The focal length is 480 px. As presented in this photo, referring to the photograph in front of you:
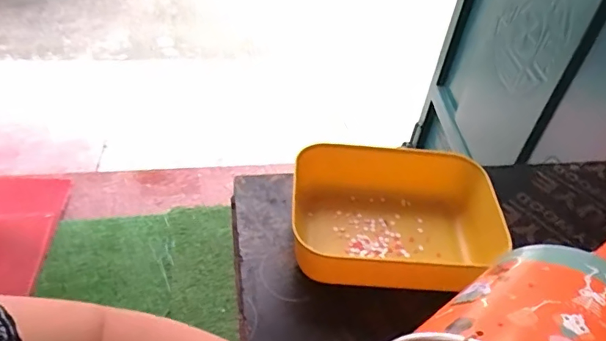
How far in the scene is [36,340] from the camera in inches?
12.22

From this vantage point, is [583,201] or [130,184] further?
[130,184]

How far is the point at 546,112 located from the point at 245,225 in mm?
635

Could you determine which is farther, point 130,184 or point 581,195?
point 130,184

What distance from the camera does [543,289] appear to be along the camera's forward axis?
0.949 feet

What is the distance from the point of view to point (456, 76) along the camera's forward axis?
1.294 m

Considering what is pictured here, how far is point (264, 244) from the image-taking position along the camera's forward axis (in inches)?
18.42

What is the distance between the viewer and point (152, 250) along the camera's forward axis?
1.423m

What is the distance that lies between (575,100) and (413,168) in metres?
0.460

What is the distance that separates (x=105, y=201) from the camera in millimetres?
1651

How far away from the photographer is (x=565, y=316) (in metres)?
0.266

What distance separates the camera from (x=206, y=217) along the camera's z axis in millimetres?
1491

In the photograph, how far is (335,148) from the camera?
19.09 inches

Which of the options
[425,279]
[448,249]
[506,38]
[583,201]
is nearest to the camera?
[425,279]

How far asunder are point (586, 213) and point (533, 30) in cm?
49.5

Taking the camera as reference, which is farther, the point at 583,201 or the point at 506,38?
the point at 506,38

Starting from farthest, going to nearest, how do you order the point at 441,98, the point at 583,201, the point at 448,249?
the point at 441,98
the point at 583,201
the point at 448,249

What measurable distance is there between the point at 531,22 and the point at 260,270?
0.773 metres

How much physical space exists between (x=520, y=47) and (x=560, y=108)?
0.581 feet

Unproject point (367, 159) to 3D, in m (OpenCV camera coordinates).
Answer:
(0.066, -0.012, 0.494)

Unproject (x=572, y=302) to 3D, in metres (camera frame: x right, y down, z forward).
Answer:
(0.156, 0.076, 0.279)

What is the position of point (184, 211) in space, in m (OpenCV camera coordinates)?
(-0.379, 0.130, 1.545)

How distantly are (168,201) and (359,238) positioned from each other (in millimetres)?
1279
